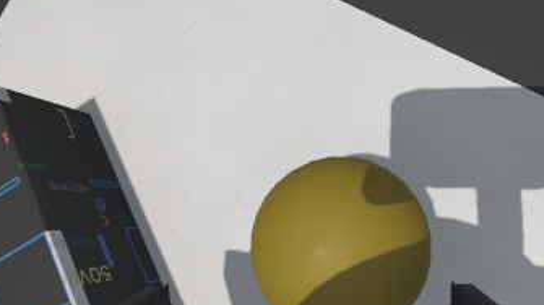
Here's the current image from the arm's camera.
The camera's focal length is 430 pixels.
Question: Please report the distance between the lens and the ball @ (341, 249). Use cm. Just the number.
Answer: 10.6

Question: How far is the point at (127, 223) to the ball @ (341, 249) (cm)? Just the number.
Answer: 11.2

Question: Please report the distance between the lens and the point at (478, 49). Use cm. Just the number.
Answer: 15.4

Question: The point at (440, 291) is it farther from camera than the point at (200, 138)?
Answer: nope

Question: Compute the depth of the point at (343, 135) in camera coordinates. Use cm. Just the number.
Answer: 16.7

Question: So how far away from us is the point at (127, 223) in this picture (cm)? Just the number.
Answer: 18.7

